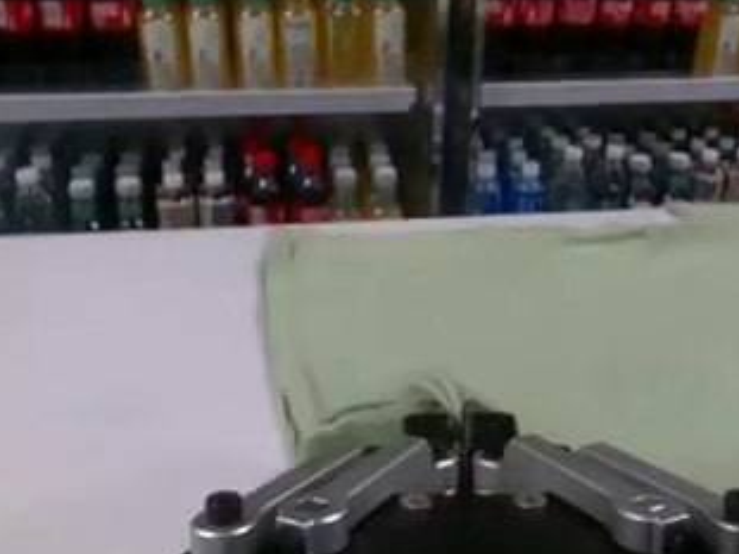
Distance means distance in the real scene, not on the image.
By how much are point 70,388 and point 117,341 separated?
47 millimetres

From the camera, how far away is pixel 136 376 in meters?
0.44

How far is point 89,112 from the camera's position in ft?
3.99

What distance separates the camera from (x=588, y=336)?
0.48m

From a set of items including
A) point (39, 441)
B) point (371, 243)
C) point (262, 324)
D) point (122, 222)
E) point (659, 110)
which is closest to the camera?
point (39, 441)

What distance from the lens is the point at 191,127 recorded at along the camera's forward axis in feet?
4.91

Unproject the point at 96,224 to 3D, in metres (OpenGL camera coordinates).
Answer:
(-0.452, 0.088, -1.321)

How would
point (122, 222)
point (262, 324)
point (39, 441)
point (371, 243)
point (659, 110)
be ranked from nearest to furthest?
point (39, 441), point (262, 324), point (371, 243), point (122, 222), point (659, 110)

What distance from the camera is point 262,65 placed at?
125.2cm

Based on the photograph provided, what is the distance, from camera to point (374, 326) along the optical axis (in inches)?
19.12

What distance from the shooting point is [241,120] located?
1472mm

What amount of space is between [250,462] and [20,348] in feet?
0.57

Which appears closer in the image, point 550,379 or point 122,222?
point 550,379

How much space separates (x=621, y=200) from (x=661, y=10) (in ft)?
1.14

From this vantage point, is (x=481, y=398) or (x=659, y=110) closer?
(x=481, y=398)

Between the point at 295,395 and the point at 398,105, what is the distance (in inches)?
36.79

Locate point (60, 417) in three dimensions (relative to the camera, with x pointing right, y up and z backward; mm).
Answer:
(-155, -70, -407)

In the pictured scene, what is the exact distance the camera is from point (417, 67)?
4.141 feet

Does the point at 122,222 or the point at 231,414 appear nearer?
the point at 231,414

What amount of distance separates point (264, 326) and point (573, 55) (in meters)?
1.04

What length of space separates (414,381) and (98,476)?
16.2 cm

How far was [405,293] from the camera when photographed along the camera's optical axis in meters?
0.52

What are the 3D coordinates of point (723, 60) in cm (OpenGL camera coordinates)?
(64.2, 39.0, -136.5)
